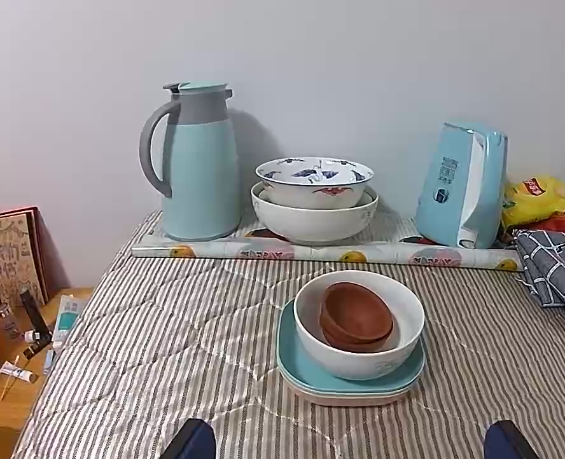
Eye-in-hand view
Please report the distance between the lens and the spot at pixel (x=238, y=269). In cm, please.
54.7 cm
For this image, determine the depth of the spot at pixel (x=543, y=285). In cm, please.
47.6 cm
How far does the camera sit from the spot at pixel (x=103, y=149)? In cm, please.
70.1 cm
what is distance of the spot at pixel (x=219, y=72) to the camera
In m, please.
0.644 m
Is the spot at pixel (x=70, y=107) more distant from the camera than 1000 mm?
No
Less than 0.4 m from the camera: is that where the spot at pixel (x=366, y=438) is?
Yes
